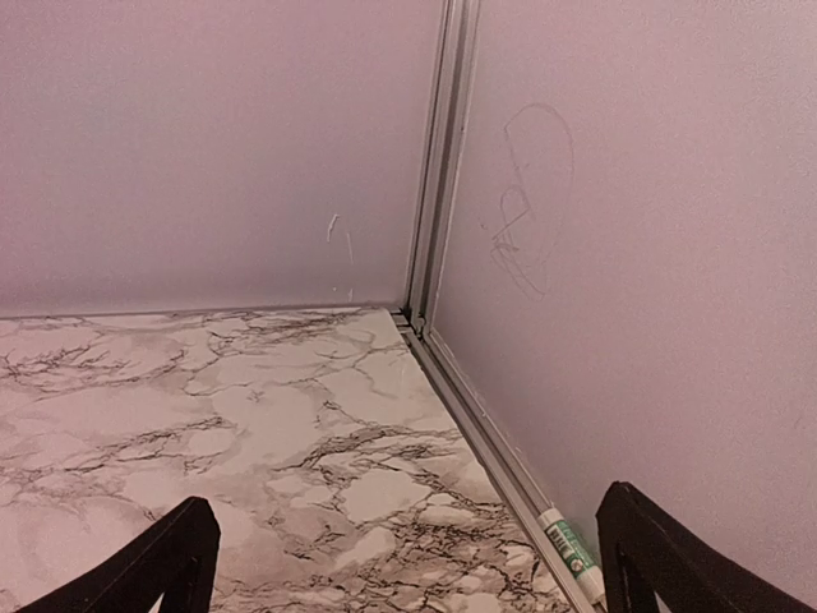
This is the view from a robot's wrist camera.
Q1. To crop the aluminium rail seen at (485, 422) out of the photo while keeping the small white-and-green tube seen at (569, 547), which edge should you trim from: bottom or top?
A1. top

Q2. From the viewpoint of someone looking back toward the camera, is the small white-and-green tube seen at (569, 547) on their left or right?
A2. left

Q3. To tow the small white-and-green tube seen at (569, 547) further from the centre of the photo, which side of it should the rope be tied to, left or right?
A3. right

